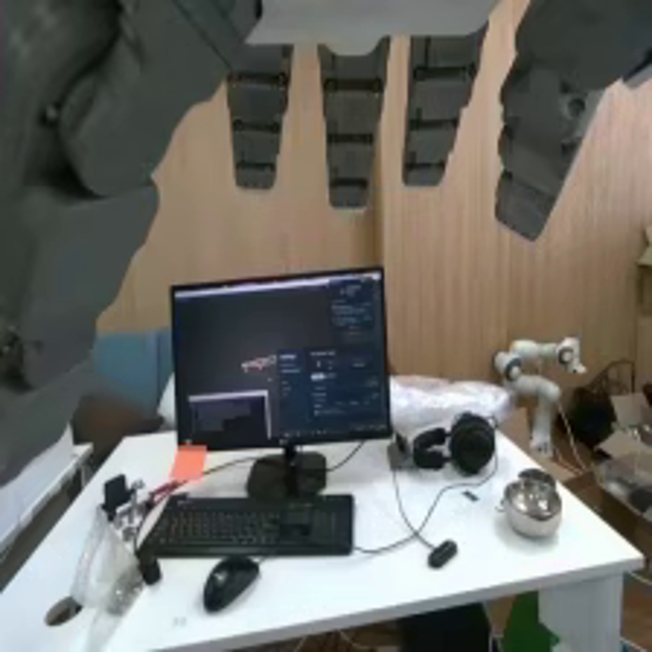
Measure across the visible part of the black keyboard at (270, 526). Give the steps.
Physical size ≈ 42.9 cm
Edges: (155, 526), (350, 526)
Size in the image = 350 − 155 = 195 px
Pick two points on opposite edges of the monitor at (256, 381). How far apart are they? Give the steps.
Physical size ≈ 53.3 cm
Edges: (175, 386), (384, 374)
Size in the image = √((384 − 175)² + (386 − 374)²) = 209 px
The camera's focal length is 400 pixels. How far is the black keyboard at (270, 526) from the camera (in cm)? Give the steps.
Depth = focal length × physical size / size in the image = 400 × 42.9 / 195 = 88.0 cm
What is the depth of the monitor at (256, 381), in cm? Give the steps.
Depth = focal length × physical size / size in the image = 400 × 53.3 / 209 = 102.0 cm
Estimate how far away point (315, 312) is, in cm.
101.2
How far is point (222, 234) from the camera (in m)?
2.657
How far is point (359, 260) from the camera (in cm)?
279.5
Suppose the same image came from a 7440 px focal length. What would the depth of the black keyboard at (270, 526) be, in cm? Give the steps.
Depth = focal length × physical size / size in the image = 7440 × 42.9 / 195 = 1636.8 cm
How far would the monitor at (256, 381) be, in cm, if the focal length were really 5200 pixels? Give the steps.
Depth = focal length × physical size / size in the image = 5200 × 53.3 / 209 = 1326.1 cm
